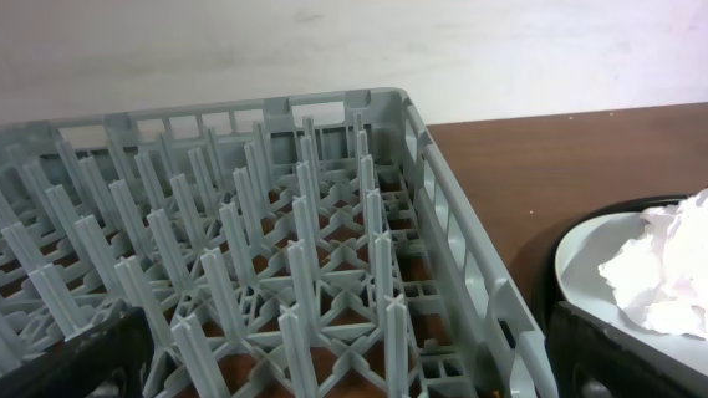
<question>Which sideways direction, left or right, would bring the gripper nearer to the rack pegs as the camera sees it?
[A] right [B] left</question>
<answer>B</answer>
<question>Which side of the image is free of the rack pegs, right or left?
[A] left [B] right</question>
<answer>B</answer>
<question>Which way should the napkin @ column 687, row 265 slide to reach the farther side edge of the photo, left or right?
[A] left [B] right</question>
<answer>A</answer>
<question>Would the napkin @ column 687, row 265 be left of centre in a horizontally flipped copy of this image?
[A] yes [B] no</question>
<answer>A</answer>
